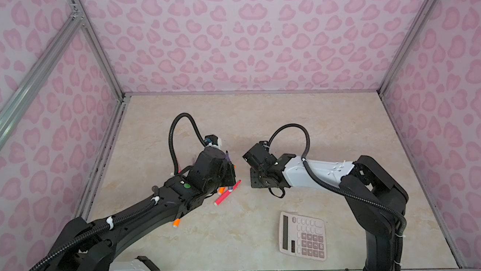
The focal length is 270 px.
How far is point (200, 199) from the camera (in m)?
0.626
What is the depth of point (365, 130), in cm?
110.3
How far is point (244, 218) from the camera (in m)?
0.880
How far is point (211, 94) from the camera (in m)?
1.241
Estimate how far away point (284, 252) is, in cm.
78.9
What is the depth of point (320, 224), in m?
0.854
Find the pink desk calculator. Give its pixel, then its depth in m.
(301, 235), 0.823 m
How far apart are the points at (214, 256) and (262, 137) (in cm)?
45.9
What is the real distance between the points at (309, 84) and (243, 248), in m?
0.753
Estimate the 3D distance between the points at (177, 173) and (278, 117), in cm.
60.0
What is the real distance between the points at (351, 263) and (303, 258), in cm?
14.3
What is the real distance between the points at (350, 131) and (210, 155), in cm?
69.2
